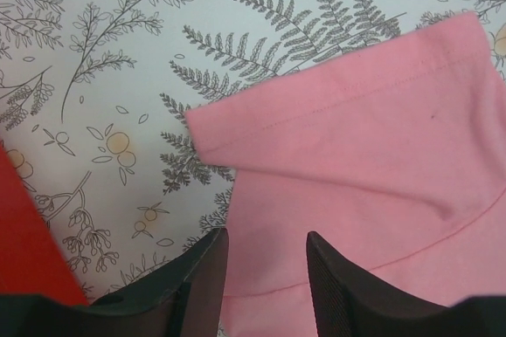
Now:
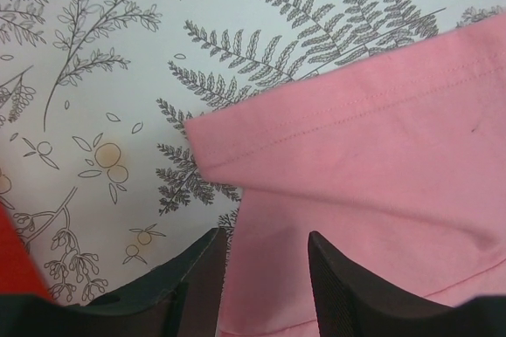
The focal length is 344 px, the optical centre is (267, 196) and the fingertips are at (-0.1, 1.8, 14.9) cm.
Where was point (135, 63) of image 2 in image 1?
[141, 62]
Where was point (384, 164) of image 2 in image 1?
[356, 146]
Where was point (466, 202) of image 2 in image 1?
[428, 178]
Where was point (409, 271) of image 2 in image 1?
[381, 240]
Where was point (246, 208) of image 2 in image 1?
[239, 186]
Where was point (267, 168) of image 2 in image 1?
[256, 151]
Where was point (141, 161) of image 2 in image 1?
[147, 148]
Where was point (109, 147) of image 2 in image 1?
[119, 135]
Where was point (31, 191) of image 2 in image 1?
[50, 175]
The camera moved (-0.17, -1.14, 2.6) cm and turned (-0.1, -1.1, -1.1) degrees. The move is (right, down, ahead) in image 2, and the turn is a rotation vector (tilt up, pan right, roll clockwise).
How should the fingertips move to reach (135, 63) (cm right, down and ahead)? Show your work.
In image 1: (141, 62)
Lens distortion: small
With the camera's turn undone = (141, 62) rotated by (0.1, 1.1, 1.1) degrees = (151, 60)
Shift in x = 151 − 135 = 16 px
Pixels from centre = 151 − 267 = -116 px
Depth = (focal length × move right − pixels from centre × move ahead) ÷ shift = (344 × (-0.17) − (-116) × 2.6) ÷ 16 = (-58.48 − (-301.6)) ÷ 16 = 243.12 ÷ 16 = 15.2 cm
Right of the camera = (x − centre x) × depth ÷ focal length = (135 − 267) × 15.2 ÷ 344 = -5.8 cm
Down from the camera = (y − centre y) × depth ÷ focal length = (63 − 196) × 15.2 ÷ 344 = -5.9 cm
From the fingertips = (right, down, depth) − fingertips = (-5.8, -5.9, 15.2) − (-0.1, 1.8, 14.9) = (-5.7, -7.7, 0.3) cm
Between the fingers? no
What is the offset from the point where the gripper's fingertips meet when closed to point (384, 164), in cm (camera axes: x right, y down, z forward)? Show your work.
In image 1: (356, 146)
Lens distortion: small
With the camera's turn undone = (356, 146) rotated by (0.1, 1.1, 1.1) degrees = (364, 147)
Shift in x = 364 − 384 = -20 px
Pixels from centre = 364 − 267 = 97 px
Depth = (focal length × move right − pixels from centre × move ahead) ÷ shift = (344 × (-0.17) − 97 × 2.6) ÷ (-20) = (-58.48 − 252.2) ÷ (-20) = -310.68 ÷ (-20) = 15.5 cm
Right of the camera = (x − centre x) × depth ÷ focal length = (384 − 267) × 15.5 ÷ 344 = 5.3 cm
Down from the camera = (y − centre y) × depth ÷ focal length = (164 − 196) × 15.5 ÷ 344 = -1.4 cm
From the fingertips = (right, down, depth) − fingertips = (5.3, -1.4, 15.5) − (-0.1, 1.8, 14.9) = (5.4, -3.2, 0.6) cm
Between the fingers? no
